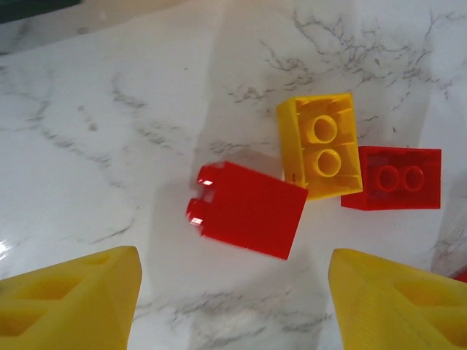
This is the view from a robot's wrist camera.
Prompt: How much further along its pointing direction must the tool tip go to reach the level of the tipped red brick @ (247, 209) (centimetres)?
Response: 2.5

